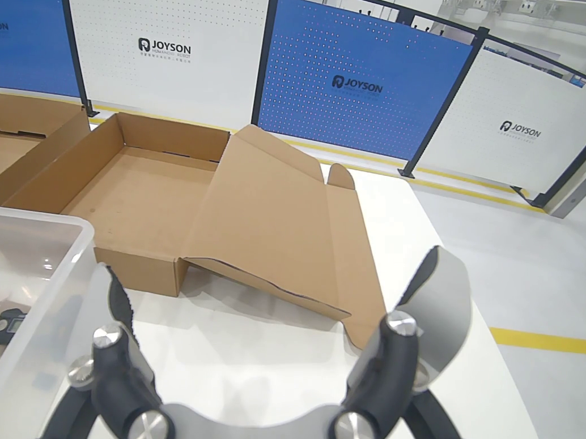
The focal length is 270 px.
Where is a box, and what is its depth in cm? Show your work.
Position in the image: (259, 218)
Endpoints: (44, 169), (371, 253)
Apparent size = sqrt((371 - 44)**2 + (253 - 169)**2) = 338 px
Actual size ~ 47.8 cm
Distance = focal length * actual size / apparent size = 270 * 47.8 / 338 = 38.2 cm
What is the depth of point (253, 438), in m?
0.057
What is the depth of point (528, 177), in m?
2.361
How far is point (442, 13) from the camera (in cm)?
235.9
